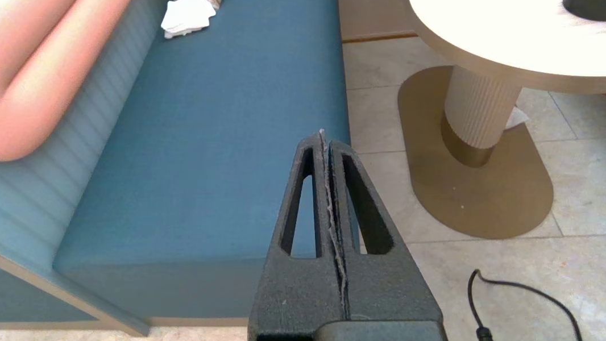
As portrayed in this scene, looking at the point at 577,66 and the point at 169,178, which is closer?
the point at 577,66

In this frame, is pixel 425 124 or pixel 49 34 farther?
pixel 425 124

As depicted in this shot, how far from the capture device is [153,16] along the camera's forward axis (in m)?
1.066

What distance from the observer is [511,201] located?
100.5cm

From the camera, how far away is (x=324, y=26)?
985mm

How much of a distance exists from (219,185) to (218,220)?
0.078m

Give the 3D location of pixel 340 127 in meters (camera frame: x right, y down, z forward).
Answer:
(0.076, -0.090, 0.762)

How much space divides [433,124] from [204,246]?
85.5 cm

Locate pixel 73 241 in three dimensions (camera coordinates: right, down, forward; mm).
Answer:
(-455, 140, 717)

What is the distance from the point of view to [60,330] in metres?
0.996

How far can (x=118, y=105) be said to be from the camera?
2.986 feet

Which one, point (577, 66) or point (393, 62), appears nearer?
point (577, 66)

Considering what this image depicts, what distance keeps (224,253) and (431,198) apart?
0.638 meters

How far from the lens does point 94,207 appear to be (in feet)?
2.446

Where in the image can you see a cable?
[521, 286]

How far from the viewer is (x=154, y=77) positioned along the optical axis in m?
0.965

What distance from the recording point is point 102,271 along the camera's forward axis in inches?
27.74

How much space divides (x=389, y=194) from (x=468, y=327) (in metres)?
0.383
